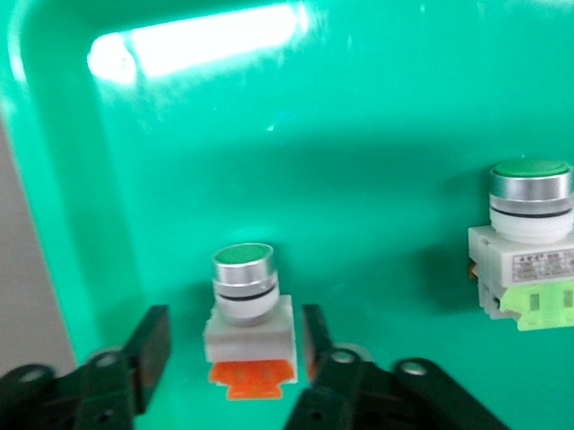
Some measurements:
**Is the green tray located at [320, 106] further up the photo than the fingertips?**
Yes

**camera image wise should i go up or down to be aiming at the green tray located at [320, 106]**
Up

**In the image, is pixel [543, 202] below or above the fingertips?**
Above

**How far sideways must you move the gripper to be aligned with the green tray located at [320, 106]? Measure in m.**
Right 0.035m

